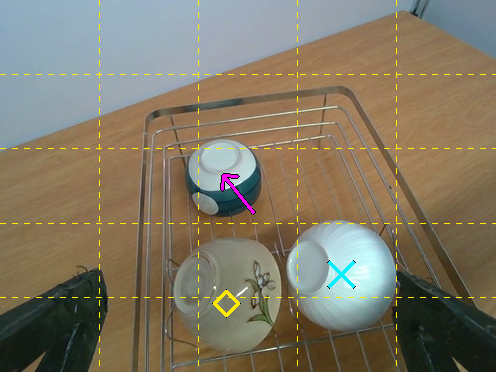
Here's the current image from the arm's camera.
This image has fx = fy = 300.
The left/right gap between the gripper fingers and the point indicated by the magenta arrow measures 3 cm left.
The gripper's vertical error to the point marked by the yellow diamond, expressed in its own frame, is 14 cm down.
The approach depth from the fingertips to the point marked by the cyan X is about 15 cm.
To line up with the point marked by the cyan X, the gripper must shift right.
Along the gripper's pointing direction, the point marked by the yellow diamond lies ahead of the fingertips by 12 cm.
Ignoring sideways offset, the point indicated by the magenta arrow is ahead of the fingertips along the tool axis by 29 cm.
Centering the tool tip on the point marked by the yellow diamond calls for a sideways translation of 2 cm left.
